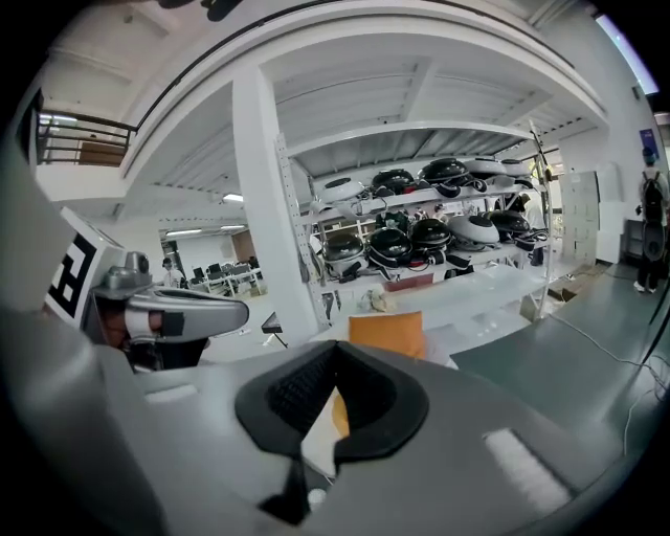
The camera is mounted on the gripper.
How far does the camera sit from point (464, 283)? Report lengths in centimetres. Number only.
126.3
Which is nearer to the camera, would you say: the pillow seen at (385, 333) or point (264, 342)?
pillow seen at (385, 333)
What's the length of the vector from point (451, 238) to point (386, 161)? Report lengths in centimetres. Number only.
84.1
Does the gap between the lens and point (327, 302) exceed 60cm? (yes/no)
yes
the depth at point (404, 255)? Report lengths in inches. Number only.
35.9
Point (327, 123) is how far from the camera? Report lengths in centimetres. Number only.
174.1
